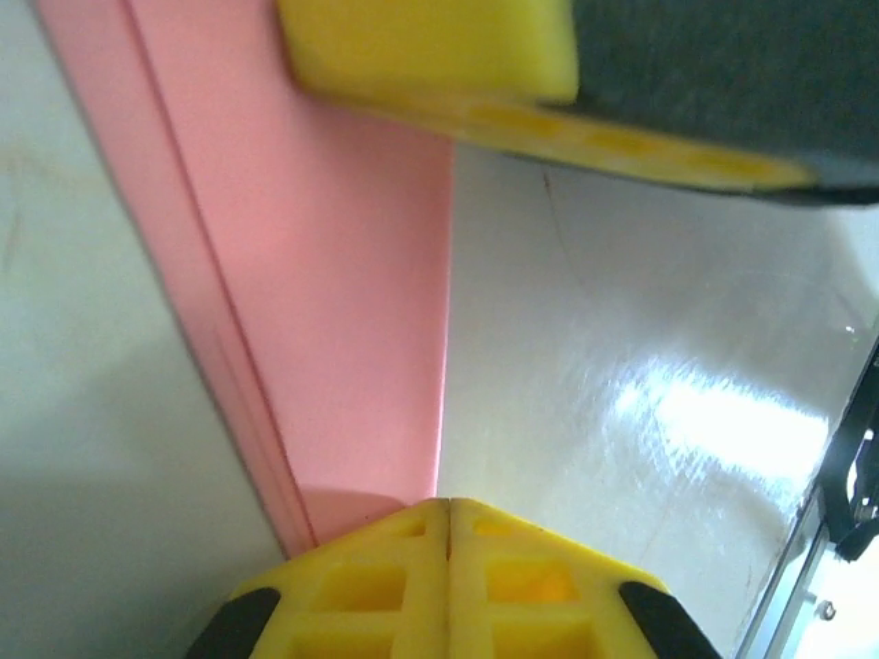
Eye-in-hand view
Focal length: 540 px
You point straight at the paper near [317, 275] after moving 0.02 metres left and 0.05 metres up.
